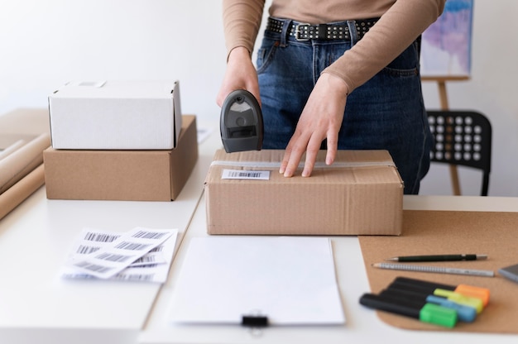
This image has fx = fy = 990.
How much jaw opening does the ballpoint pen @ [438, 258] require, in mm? 8
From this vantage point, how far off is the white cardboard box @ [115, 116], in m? 1.652
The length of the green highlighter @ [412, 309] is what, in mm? 124
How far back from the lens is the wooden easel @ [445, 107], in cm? 273.2
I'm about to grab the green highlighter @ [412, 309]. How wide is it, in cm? 2.0
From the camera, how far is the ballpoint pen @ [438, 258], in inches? 54.7
